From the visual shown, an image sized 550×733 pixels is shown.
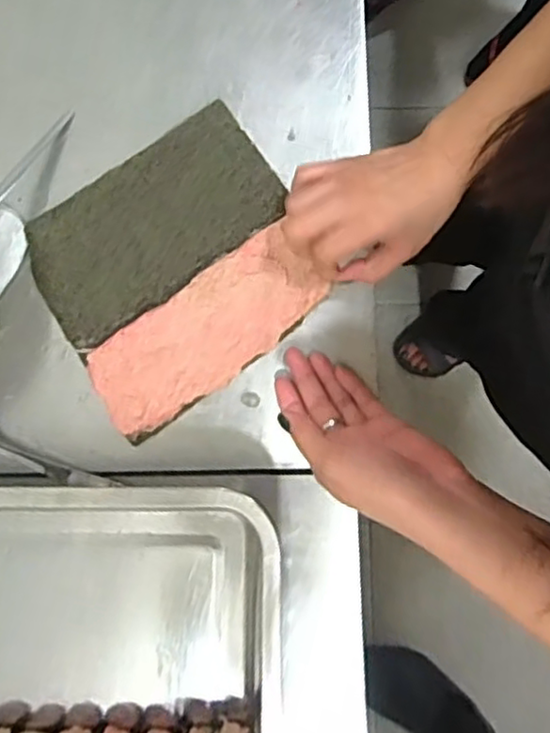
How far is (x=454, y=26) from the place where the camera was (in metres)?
1.167

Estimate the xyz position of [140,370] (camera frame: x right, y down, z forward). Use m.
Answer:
(-0.097, -0.005, 0.492)

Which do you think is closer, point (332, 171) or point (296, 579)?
point (332, 171)

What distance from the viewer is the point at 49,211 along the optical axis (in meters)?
0.478

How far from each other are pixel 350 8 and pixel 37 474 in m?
0.419

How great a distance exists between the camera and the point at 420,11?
115.8 centimetres

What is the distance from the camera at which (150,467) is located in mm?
503

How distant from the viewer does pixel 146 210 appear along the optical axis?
472 millimetres

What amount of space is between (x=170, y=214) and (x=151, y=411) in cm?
14.2

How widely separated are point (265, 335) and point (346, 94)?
0.195 m

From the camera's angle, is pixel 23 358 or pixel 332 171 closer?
pixel 332 171

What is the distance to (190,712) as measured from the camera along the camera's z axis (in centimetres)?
53.2

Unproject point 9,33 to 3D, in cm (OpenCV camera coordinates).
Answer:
(-21.8, -27.2, 48.4)

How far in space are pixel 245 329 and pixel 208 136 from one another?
0.488ft

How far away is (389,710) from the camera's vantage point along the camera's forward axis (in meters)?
1.271

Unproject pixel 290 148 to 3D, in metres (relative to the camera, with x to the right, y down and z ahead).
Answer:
(0.012, -0.171, 0.478)

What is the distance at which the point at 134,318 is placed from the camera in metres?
0.494

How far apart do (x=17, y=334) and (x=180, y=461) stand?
15.4cm

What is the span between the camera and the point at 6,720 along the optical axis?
0.538 meters

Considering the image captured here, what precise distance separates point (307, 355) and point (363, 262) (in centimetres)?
8.8
